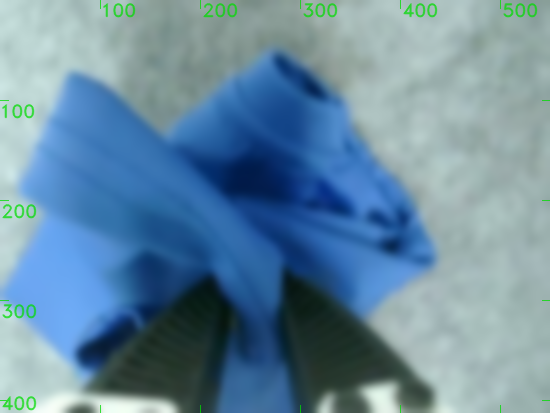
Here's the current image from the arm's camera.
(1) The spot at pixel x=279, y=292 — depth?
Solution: approx. 11.9 cm
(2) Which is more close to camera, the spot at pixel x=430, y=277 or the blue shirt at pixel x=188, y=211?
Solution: the blue shirt at pixel x=188, y=211
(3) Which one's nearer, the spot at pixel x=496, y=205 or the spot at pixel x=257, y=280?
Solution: the spot at pixel x=257, y=280
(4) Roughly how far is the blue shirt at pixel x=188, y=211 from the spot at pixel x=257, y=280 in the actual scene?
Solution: approx. 2.7 cm
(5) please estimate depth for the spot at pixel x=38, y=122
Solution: approx. 19.4 cm
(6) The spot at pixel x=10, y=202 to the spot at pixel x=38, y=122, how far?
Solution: approx. 4.2 cm
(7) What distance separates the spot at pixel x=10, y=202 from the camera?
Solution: approx. 20.0 cm
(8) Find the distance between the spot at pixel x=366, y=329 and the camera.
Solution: approx. 9.8 cm
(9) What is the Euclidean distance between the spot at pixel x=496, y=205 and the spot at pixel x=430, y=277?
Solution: approx. 4.5 cm
